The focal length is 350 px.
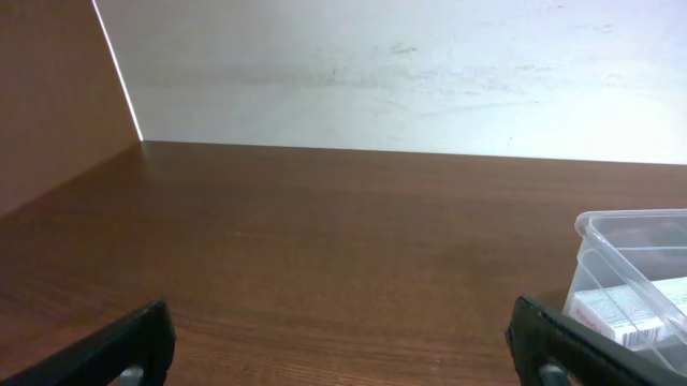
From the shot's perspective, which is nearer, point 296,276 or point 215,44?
point 296,276

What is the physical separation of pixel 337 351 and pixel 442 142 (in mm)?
424

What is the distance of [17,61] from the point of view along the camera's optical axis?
481 millimetres

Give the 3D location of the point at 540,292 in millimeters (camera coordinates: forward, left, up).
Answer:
(325, -184, -92)

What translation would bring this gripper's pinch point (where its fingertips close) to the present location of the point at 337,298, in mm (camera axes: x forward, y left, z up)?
(229, 5, -64)

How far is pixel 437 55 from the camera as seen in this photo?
530mm

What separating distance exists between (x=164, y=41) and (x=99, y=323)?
0.486 meters

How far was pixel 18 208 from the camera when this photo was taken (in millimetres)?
485

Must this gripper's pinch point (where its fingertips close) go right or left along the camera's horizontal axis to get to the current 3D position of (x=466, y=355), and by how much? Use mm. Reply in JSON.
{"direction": "right", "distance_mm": 96}

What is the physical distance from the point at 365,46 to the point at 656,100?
439 mm

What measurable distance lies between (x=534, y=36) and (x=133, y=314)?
1.916ft

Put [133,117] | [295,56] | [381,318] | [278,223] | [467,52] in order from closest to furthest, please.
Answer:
[381,318] → [278,223] → [467,52] → [295,56] → [133,117]

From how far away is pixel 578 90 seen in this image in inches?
20.55

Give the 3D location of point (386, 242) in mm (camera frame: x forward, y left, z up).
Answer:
(395, -48, -55)

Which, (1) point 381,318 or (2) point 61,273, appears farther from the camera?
(2) point 61,273

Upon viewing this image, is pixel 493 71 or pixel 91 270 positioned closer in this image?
pixel 91 270

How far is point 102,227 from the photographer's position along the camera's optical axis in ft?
1.432

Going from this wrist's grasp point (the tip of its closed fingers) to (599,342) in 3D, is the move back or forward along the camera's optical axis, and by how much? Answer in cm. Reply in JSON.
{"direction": "back", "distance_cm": 2.8}

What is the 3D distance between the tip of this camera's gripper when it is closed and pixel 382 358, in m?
0.200

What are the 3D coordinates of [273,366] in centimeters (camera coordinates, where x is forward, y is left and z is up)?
(26.6, 5.4, -13.2)

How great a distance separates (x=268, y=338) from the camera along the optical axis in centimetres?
28.8

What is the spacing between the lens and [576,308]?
0.276m

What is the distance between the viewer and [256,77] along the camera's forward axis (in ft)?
1.965

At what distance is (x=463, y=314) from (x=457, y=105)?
0.368 metres

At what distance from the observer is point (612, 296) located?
0.723 ft

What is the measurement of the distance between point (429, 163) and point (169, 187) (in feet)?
1.350

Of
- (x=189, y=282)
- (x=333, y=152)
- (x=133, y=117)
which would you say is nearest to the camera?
(x=189, y=282)
